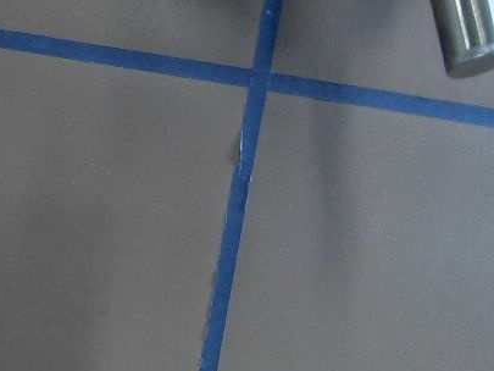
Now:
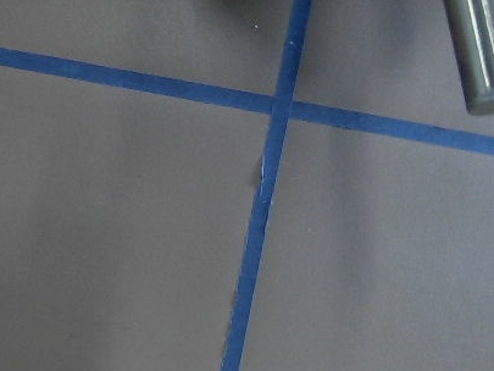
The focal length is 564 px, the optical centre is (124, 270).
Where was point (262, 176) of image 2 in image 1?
[241, 152]
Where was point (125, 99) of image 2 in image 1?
[97, 75]
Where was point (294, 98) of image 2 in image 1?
[273, 70]
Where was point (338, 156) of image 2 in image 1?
[319, 130]
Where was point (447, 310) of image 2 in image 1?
[433, 286]
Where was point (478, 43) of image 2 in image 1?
[457, 1]
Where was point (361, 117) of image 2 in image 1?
[342, 89]
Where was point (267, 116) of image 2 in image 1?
[245, 89]
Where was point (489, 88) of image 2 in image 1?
[469, 48]
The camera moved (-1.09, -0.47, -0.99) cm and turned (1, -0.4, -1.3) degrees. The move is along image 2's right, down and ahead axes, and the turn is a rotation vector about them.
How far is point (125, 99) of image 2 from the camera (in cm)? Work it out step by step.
In image 1: (97, 75)
Lens distortion: small
Corrected for the turn = (97, 75) rotated by (-1, 0.4, 1.3) degrees = (105, 85)
Shift in x = 105 - 125 = -20 px
Pixels from centre = 105 - 124 = -19 px
Depth = (focal length × move right - pixels from centre × move ahead) / shift = (564 × (-1.09) - (-19) × (-0.99)) / (-20) = (-614.76 - 18.81) / (-20) = -633.57 / (-20) = 31.7 cm
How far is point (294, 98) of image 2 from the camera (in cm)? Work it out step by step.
In image 1: (273, 70)
Lens distortion: small
Corrected for the turn = (273, 70) rotated by (-1, 0.4, 1.3) degrees = (281, 84)
Shift in y = 84 - 98 = -14 px
Pixels from centre = 84 - 270 = -186 px
Depth = (focal length × move down - pixels from centre × move ahead) / shift = (564 × (-0.47) - (-186) × (-0.99)) / (-14) = (-265.08 - 184.14) / (-14) = -449.22 / (-14) = 32.1 cm
